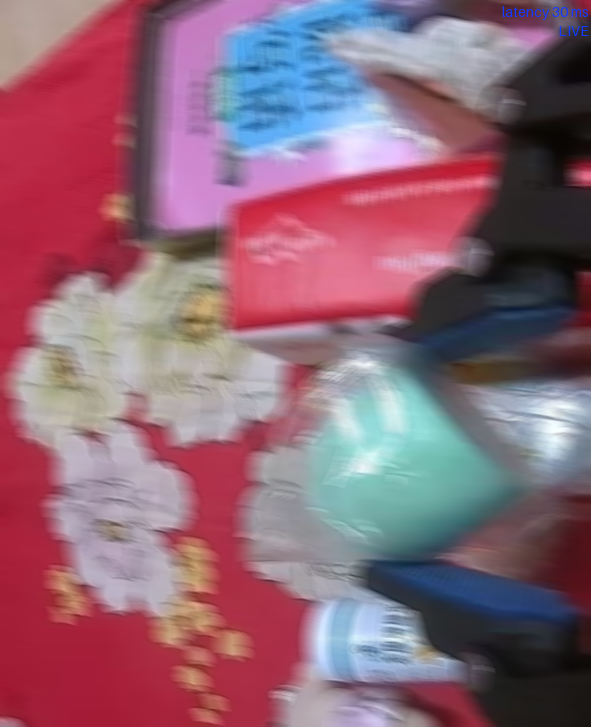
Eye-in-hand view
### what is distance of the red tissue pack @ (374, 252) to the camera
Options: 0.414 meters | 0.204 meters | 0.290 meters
0.204 meters

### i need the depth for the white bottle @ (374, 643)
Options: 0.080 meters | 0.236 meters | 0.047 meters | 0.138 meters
0.236 meters

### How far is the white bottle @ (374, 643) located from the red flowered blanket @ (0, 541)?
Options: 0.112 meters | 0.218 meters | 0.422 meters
0.422 meters

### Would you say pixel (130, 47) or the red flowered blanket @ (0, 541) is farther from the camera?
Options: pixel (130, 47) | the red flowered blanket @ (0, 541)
the red flowered blanket @ (0, 541)

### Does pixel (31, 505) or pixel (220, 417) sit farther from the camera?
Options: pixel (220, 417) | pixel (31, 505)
pixel (31, 505)

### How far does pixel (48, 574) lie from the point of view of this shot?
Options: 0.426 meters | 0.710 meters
0.426 meters

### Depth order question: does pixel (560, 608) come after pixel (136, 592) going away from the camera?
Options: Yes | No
No

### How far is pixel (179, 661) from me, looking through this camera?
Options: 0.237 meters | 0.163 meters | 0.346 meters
0.346 meters

